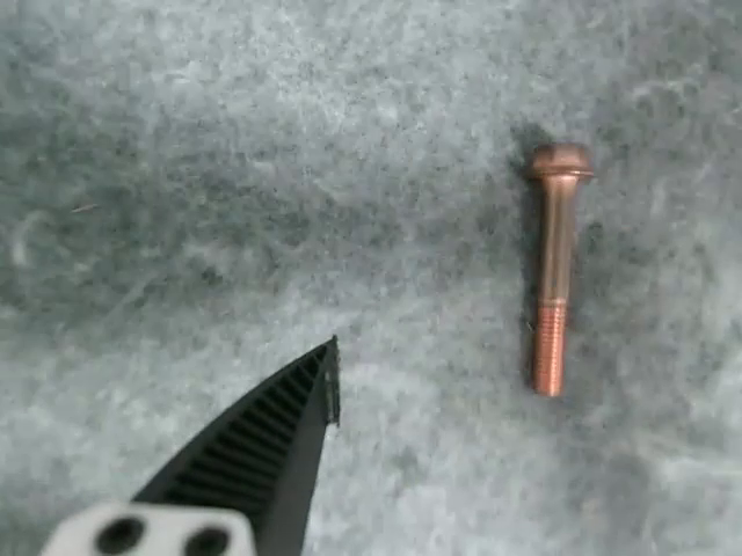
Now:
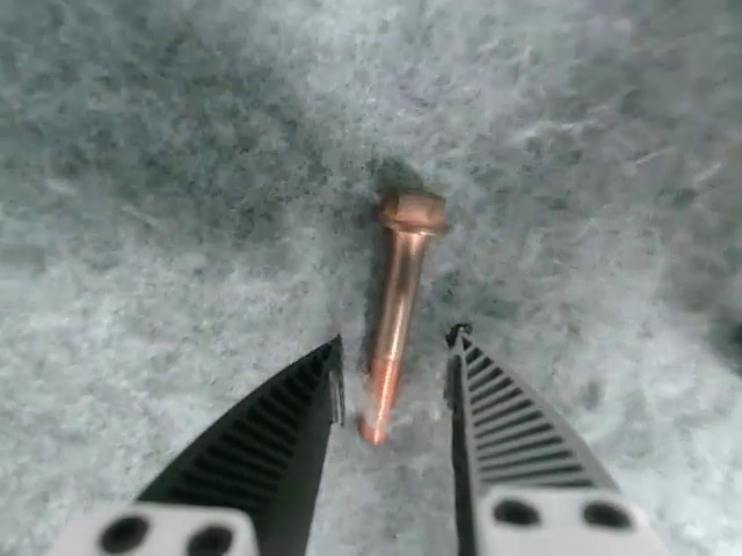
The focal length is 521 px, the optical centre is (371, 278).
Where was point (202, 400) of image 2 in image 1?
[384, 368]
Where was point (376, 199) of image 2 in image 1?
[520, 161]
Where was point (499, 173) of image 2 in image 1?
[620, 130]
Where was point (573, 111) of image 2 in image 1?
[672, 72]
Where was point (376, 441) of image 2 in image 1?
[552, 395]
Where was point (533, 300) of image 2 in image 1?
[667, 246]
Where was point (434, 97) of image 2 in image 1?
[555, 71]
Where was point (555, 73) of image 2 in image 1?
[651, 43]
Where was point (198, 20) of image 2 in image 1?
[359, 21]
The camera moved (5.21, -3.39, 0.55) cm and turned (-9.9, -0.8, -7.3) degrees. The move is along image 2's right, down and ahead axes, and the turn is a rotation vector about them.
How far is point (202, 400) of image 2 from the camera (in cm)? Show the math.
Match in image 1: (384, 368)
Lens distortion: small
Corrected for the turn = (384, 368) rotated by (9.9, 0.8, 7.3) degrees = (385, 279)
Parallax in x = 385 − 202 = 183 px
Pixels from centre = 385 − 371 = 14 px
Depth = (focal length × move right − pixels from centre × move ahead) / parallax = (521 × 5.21 − 14 × 0.55) / 183 = (2714.41 − 7.7) / 183 = 2706.71 / 183 = 14.8 cm
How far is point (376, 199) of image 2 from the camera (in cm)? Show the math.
Match in image 1: (520, 161)
Lens distortion: small
Corrected for the turn = (520, 161) rotated by (9.9, 0.8, 7.3) degrees = (556, 83)
Parallax in x = 556 − 376 = 180 px
Pixels from centre = 556 − 371 = 185 px
Depth = (focal length × move right − pixels from centre × move ahead) / parallax = (521 × 5.21 − 185 × 0.55) / 180 = (2714.41 − 101.75) / 180 = 2612.66 / 180 = 14.5 cm
